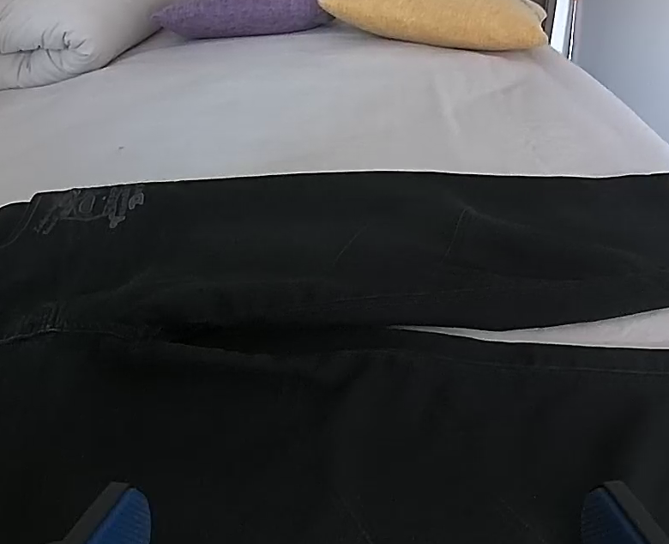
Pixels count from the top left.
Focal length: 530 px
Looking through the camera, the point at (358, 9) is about 916 millimeters away.
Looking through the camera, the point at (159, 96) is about 738 millimeters away.
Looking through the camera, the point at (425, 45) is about 927 millimeters away.
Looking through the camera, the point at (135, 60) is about 934 millimeters away.
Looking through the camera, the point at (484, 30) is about 889 millimeters away.
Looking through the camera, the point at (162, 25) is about 1011 millimeters away.
